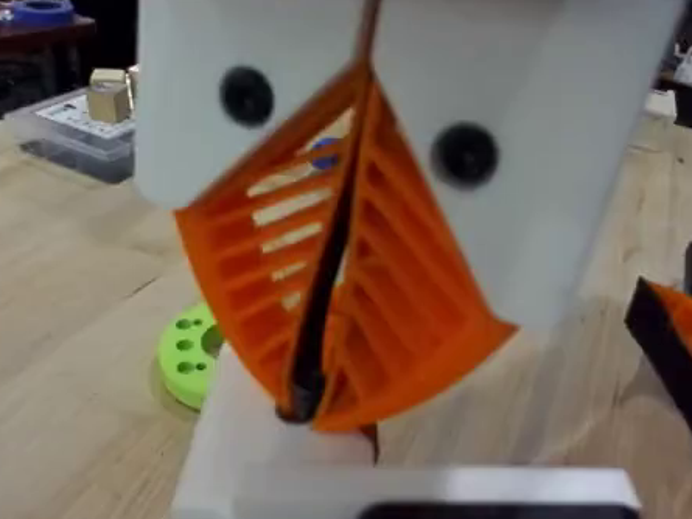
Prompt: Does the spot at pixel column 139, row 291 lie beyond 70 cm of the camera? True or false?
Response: false

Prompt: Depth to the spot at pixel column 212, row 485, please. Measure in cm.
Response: roughly 10.5 cm

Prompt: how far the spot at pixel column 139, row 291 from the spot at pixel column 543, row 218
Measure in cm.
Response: roughly 37.0 cm

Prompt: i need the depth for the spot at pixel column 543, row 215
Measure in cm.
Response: roughly 10.8 cm

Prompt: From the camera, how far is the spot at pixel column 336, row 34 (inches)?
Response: roughly 4.3 in

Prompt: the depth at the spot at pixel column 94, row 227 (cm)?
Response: roughly 48.3 cm

